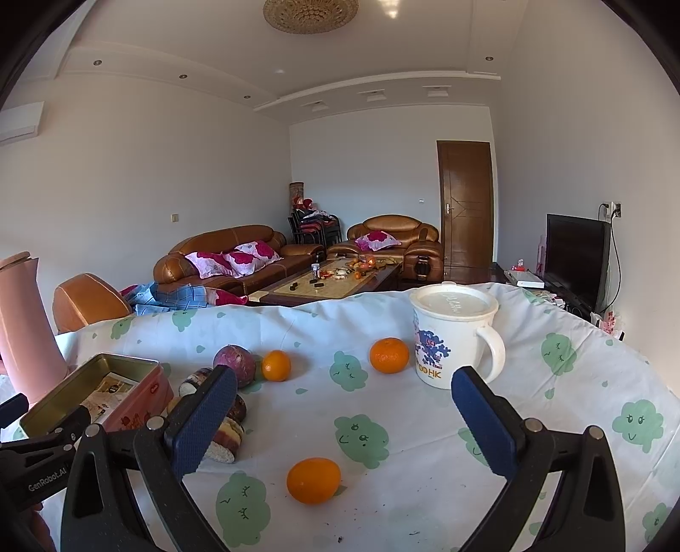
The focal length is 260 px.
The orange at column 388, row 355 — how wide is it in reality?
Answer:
0.048 m
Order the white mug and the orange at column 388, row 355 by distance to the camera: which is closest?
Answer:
the white mug
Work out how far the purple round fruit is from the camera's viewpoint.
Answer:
0.272 m
